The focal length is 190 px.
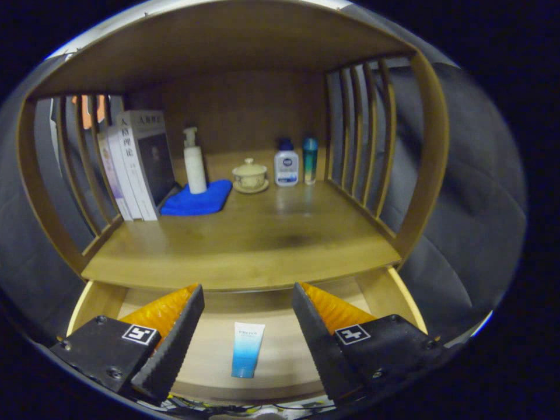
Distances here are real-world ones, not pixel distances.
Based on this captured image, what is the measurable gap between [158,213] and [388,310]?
479 millimetres

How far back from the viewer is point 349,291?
0.294m

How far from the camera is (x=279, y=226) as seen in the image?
0.320 m

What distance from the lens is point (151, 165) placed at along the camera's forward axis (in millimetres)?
314

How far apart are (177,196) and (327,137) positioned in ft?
1.353

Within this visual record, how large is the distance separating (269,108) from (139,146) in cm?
31.1

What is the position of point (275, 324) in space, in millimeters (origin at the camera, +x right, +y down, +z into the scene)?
(0, 199, 237)

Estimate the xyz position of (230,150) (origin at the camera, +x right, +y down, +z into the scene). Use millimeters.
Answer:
(-119, -173, 437)

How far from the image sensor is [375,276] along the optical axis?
261mm

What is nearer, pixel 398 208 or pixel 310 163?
pixel 310 163

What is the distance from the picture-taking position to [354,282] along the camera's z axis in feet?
1.019

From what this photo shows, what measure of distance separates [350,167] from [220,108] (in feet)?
1.122

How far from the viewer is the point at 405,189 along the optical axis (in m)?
0.666

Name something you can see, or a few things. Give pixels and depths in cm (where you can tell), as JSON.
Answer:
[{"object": "saucer", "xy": [251, 191], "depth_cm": 43.0}, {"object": "blue cloth", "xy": [199, 200], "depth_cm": 37.4}, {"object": "white pump bottle", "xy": [193, 164], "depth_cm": 39.5}, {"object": "wooden countertop", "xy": [247, 245], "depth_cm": 27.3}, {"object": "white-and-blue tube", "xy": [247, 348], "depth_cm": 18.7}, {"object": "drawer", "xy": [97, 300]}]

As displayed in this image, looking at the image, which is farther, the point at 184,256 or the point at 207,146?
the point at 207,146

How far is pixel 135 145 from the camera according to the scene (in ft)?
0.804

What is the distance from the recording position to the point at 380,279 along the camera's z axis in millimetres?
250
